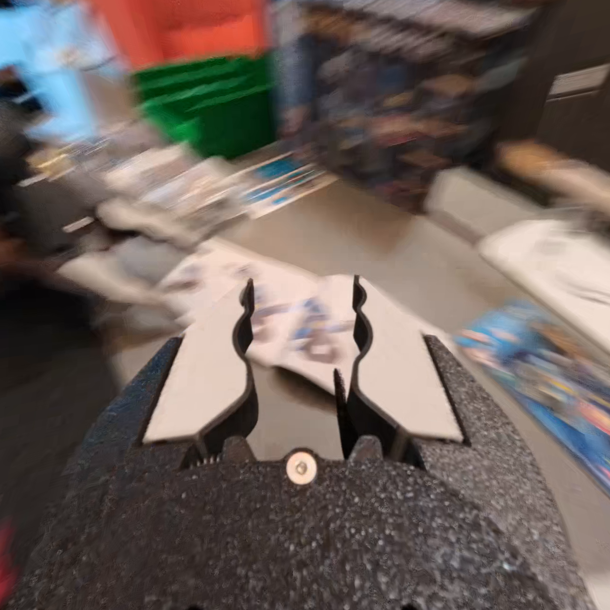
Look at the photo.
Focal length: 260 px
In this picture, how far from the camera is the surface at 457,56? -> 28.1 centimetres
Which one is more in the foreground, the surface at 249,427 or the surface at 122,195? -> the surface at 249,427
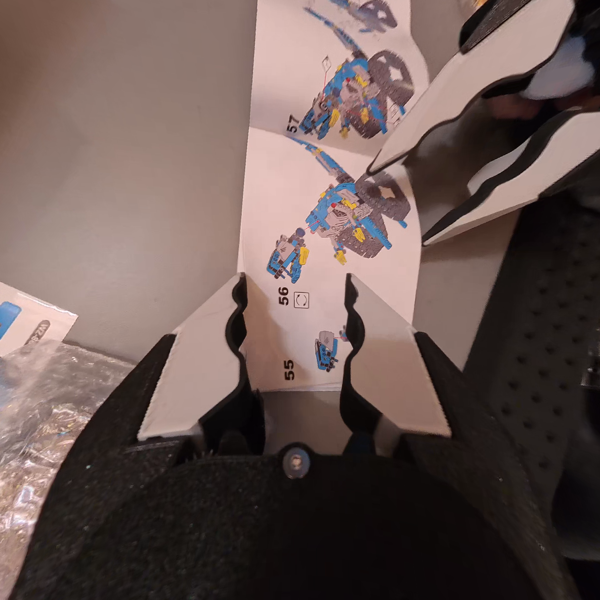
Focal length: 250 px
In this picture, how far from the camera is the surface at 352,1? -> 21.3 centimetres
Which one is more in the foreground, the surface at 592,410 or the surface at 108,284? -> the surface at 108,284
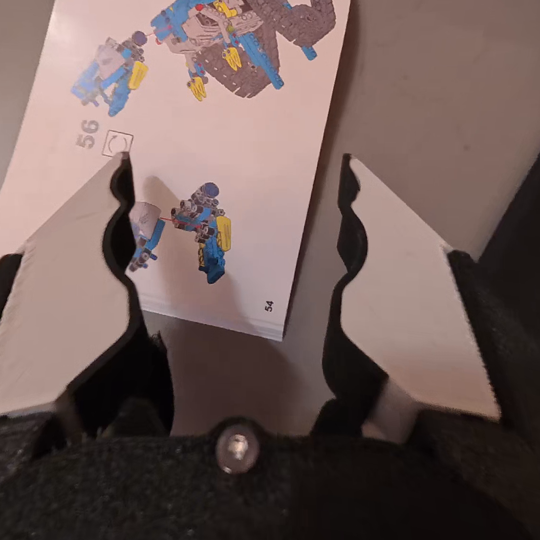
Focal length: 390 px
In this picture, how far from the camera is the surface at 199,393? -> 16.3 centimetres
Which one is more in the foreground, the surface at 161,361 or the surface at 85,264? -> the surface at 85,264
